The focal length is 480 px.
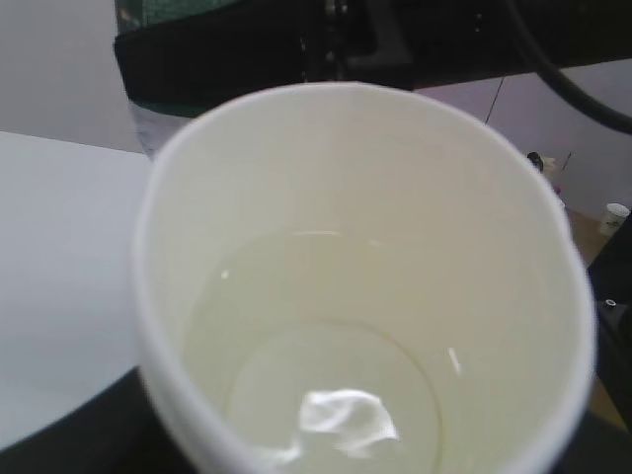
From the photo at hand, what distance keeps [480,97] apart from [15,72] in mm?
1592

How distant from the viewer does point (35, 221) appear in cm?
36.1

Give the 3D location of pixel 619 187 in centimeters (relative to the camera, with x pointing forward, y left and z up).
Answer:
(206.5, -127.8, 14.2)

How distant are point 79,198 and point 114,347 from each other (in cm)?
16.4

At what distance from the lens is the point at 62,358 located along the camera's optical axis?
0.269m

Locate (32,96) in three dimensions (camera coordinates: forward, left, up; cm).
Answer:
(78.4, 45.4, 19.9)

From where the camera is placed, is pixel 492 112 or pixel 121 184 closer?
pixel 121 184

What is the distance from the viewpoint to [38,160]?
16.97 inches

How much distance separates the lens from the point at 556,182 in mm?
2088

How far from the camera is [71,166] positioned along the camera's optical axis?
435 millimetres

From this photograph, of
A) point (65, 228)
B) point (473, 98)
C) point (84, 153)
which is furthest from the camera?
point (473, 98)

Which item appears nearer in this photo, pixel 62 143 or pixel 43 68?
pixel 62 143

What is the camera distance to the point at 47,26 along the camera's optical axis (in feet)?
2.517

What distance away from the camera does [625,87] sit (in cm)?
185.2

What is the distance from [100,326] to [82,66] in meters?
0.674

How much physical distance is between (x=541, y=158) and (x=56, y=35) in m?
1.840

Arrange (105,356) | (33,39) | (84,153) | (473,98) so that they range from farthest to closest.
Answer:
1. (473,98)
2. (33,39)
3. (84,153)
4. (105,356)

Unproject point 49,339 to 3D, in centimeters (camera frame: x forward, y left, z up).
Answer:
(27.7, 15.1, -6.7)

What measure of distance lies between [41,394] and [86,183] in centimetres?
21.4

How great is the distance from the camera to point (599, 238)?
2026 millimetres

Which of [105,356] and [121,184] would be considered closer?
[105,356]

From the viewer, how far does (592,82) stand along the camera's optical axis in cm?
185.3

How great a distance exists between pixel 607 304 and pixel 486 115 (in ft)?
5.644
